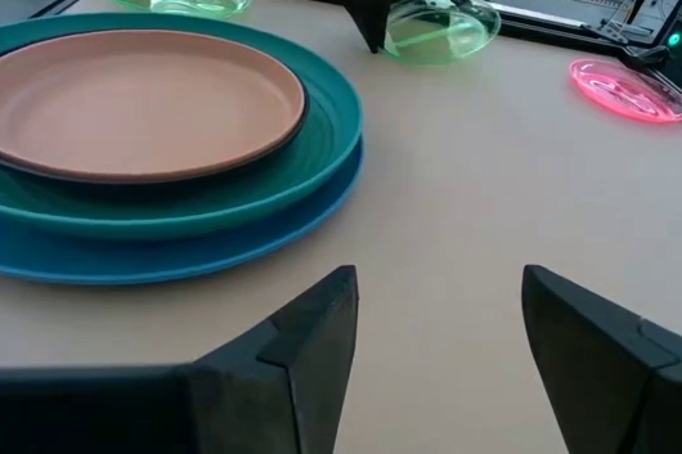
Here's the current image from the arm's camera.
### hand left of the blue plate at pixel x=34, y=255? Write 1 for yes and 0 for no.
0

### Quick one: is the gripper right or left of the green plate at pixel x=165, y=207 in the frame?
right

